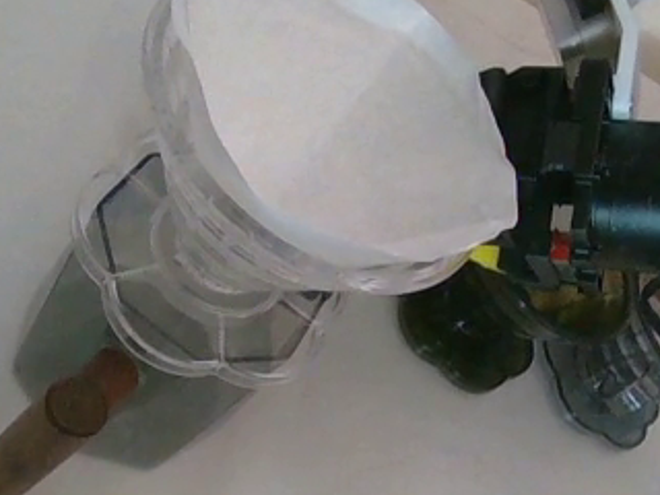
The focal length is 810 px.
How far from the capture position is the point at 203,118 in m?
0.178

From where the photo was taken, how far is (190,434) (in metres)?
0.338

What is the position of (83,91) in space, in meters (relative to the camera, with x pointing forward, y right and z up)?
(0.406, -0.120, 0.075)

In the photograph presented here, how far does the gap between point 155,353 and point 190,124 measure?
0.088 metres

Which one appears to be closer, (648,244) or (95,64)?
(648,244)

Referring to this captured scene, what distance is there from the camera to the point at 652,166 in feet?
0.920

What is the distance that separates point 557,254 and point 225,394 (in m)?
0.129

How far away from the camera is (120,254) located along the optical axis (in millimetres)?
256

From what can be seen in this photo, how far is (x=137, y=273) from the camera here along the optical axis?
25.5 cm

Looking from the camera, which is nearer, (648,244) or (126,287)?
(126,287)

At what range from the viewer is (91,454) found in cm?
31.3

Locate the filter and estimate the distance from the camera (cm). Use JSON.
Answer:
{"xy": [326, 110], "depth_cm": 20.4}

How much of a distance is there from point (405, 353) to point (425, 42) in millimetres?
220

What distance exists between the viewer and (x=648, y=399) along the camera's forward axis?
0.424 m

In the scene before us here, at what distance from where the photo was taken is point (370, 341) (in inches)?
16.53

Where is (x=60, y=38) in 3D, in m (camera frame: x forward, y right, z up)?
(0.415, -0.133, 0.102)

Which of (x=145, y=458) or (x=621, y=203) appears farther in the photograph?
(x=145, y=458)

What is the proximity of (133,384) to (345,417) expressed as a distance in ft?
0.506
